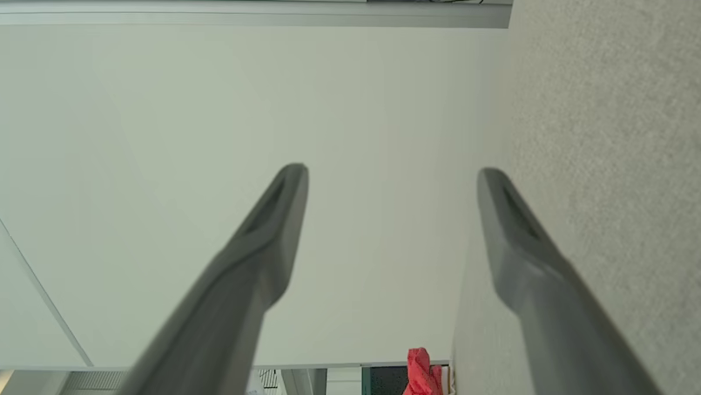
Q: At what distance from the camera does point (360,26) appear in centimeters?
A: 64.5
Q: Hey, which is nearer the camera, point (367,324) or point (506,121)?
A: point (506,121)
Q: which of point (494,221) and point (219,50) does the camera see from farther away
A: point (219,50)
